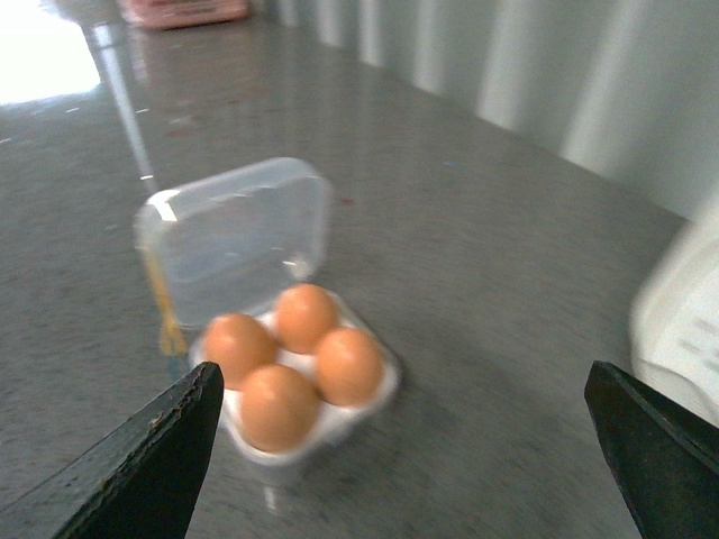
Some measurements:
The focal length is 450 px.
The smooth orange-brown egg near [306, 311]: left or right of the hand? Easy: left.
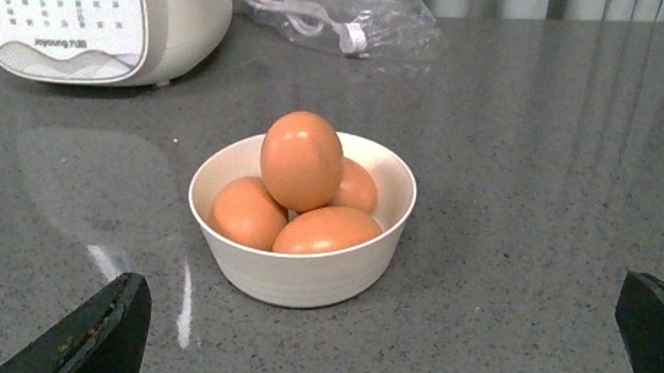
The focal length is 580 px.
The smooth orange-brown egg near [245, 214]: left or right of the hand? Easy: left.
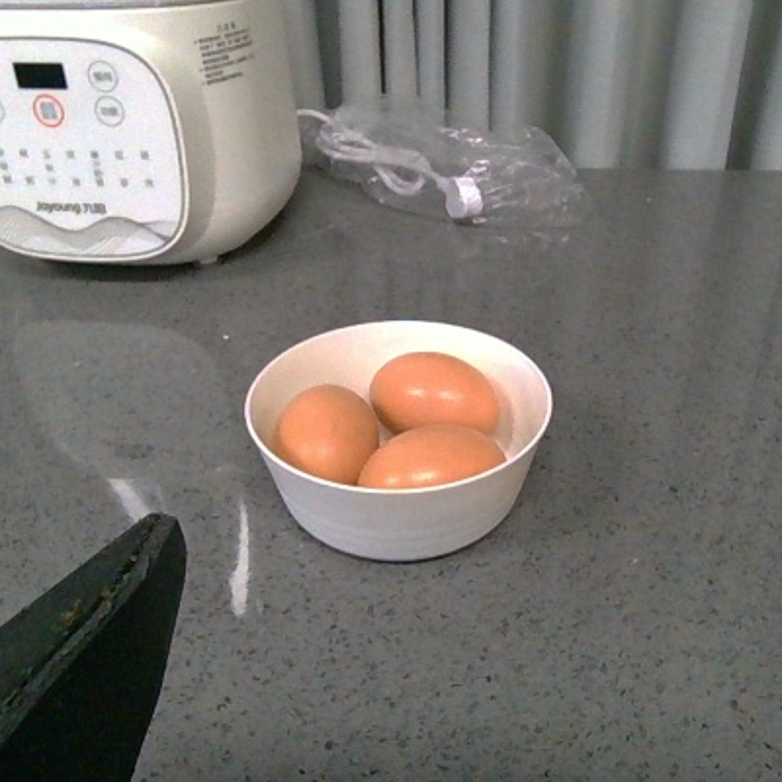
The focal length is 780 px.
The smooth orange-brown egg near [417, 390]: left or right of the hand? Easy: left.
